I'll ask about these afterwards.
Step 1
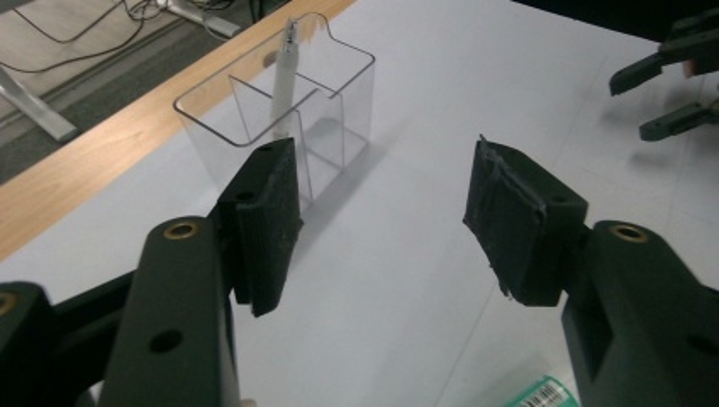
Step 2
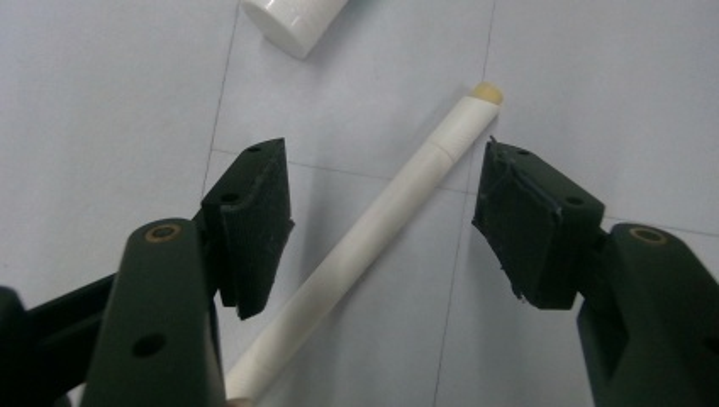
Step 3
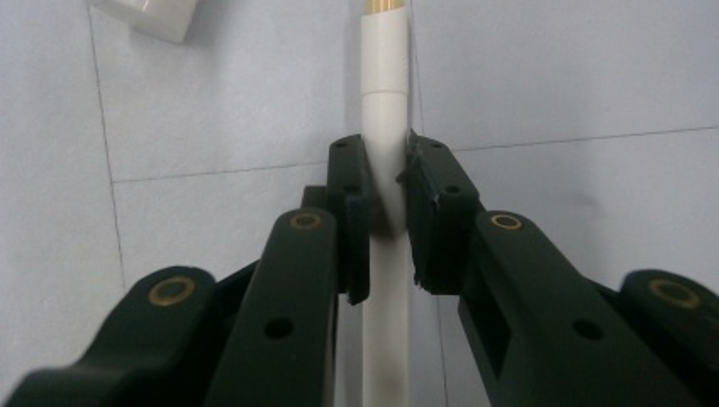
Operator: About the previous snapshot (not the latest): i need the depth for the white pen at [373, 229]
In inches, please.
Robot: approx. 5.0 inches
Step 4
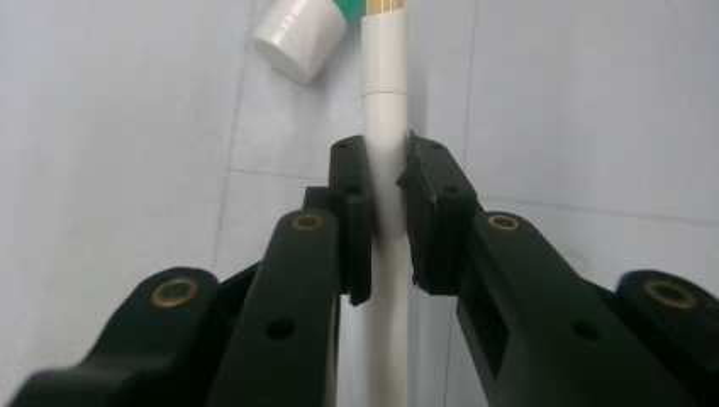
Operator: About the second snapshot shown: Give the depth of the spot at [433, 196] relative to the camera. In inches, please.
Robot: approx. 5.2 inches
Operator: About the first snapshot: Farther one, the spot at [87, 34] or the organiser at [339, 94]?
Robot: the spot at [87, 34]
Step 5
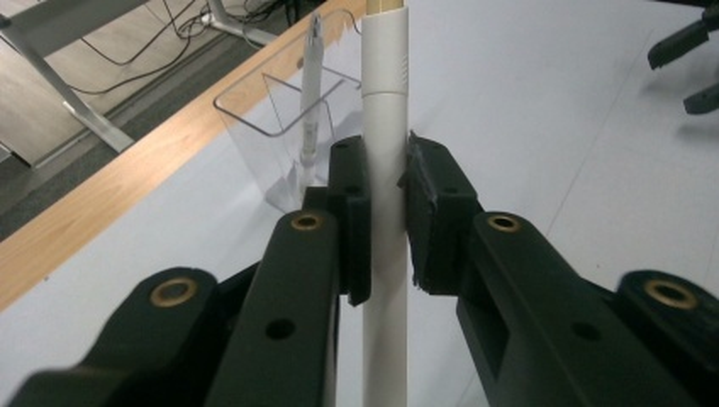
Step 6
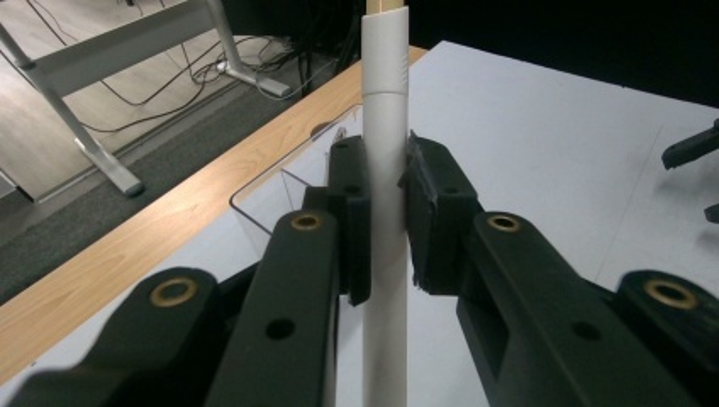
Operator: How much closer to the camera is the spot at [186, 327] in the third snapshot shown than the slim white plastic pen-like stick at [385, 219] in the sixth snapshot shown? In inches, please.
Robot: 1.9 inches
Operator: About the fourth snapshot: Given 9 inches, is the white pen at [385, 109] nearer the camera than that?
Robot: yes
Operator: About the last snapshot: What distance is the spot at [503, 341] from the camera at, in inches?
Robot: approx. 3.0 inches
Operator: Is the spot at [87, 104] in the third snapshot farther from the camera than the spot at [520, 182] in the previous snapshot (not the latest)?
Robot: no
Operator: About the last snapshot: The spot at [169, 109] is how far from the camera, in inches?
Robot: approx. 65.3 inches
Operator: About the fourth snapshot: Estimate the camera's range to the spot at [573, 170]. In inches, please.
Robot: approx. 5.7 inches
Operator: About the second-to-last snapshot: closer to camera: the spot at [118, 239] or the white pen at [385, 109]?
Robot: the white pen at [385, 109]
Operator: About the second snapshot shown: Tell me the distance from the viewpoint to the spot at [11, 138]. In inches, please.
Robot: approx. 5.2 inches
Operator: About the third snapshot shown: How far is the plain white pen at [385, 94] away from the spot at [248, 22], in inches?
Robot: approx. 1.8 inches
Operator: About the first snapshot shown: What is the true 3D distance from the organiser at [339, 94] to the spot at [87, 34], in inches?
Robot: approx. 72.9 inches
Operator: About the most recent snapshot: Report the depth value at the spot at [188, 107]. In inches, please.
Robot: approx. 65.2 inches
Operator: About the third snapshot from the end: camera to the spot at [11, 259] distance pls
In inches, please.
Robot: approx. 5.7 inches
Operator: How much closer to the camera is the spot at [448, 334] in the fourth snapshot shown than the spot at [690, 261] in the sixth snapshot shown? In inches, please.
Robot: 5.7 inches
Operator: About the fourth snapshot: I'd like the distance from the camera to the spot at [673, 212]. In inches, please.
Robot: approx. 5.7 inches
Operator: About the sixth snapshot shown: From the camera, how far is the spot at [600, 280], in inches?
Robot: approx. 11.0 inches
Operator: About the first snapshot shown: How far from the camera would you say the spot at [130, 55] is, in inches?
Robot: approx. 57.8 inches
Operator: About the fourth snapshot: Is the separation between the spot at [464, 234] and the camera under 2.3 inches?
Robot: no
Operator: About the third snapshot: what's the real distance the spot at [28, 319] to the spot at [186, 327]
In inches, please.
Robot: approx. 3.7 inches
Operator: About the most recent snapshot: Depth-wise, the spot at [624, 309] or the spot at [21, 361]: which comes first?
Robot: the spot at [624, 309]
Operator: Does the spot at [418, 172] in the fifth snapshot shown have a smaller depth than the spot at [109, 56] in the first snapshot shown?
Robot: yes
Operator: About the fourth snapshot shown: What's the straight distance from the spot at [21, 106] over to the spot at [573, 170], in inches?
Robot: approx. 8.9 inches
